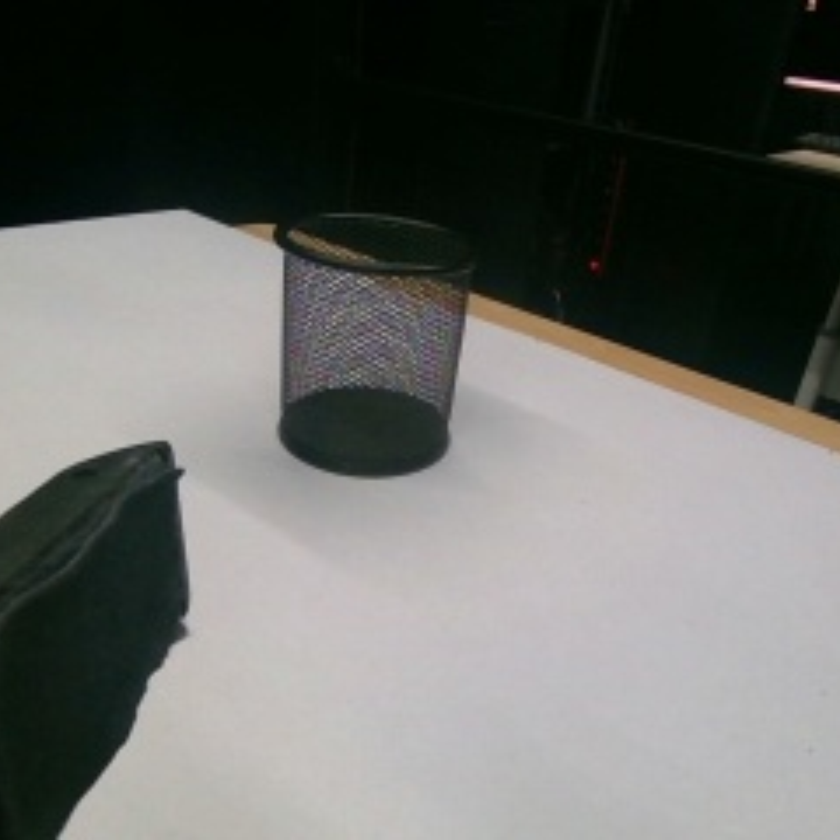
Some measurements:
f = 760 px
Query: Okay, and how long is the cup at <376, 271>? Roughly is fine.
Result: 0.13 metres, roughly.
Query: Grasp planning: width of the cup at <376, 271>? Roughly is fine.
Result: Roughly 0.08 metres.
